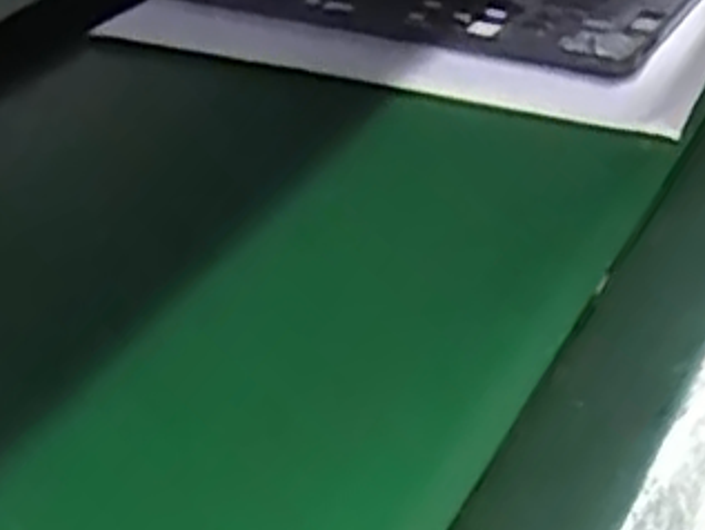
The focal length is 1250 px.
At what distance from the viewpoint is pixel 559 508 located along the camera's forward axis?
0.320 metres

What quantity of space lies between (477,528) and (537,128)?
0.236 meters

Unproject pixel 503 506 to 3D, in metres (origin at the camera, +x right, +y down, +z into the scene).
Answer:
(0.039, 0.063, 0.323)

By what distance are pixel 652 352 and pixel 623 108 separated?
0.171 meters

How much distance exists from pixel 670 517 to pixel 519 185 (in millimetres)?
216

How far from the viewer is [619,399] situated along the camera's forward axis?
35.2cm

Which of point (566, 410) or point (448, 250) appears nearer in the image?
point (566, 410)

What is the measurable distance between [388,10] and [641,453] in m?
0.342

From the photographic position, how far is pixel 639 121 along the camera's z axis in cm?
50.3

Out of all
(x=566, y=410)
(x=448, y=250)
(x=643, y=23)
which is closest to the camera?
(x=566, y=410)

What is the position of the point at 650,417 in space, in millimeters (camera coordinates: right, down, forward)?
(83, 42, 343)

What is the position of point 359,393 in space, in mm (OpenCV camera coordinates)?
(3, 55, 541)

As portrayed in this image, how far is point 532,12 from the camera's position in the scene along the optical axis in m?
0.595

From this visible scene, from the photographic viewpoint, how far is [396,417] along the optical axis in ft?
1.724

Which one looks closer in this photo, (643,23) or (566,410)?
(566,410)

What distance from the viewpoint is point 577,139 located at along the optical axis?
50.4 cm

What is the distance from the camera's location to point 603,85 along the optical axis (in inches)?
20.81

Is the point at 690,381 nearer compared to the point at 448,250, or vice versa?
the point at 690,381

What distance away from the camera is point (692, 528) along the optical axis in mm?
313

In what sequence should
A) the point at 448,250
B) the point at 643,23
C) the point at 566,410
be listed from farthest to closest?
the point at 643,23
the point at 448,250
the point at 566,410

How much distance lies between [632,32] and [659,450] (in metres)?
0.292

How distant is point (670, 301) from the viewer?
0.387 metres

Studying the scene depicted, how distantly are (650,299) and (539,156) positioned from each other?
0.132 metres
